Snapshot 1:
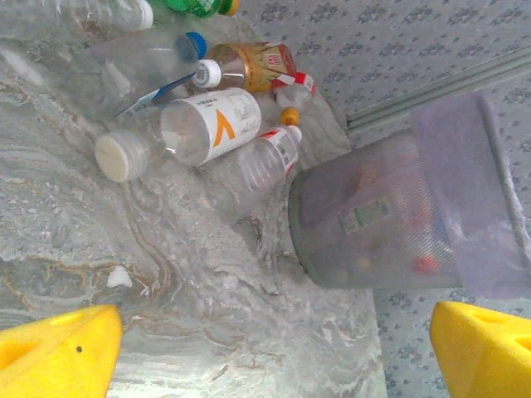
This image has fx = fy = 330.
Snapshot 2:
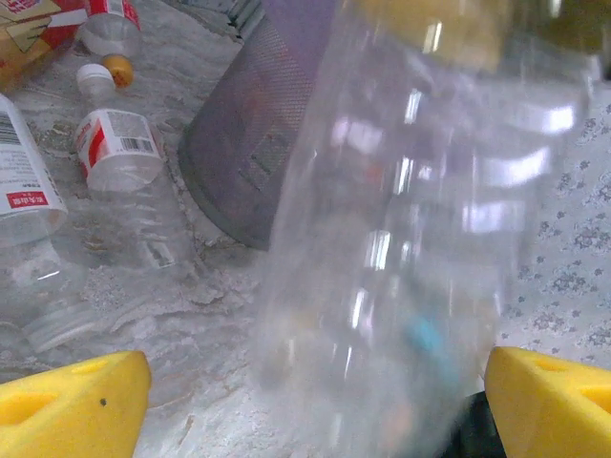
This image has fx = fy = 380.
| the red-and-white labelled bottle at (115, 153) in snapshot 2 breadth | 68mm |
